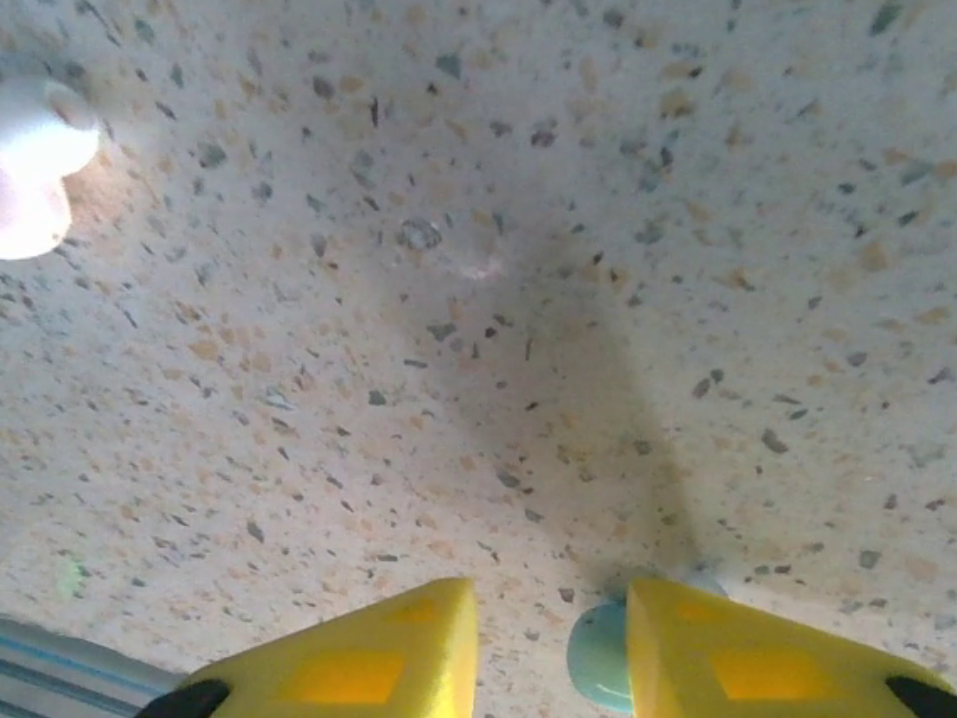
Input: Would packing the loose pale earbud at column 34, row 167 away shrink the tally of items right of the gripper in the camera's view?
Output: no
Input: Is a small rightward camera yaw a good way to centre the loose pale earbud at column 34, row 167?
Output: no
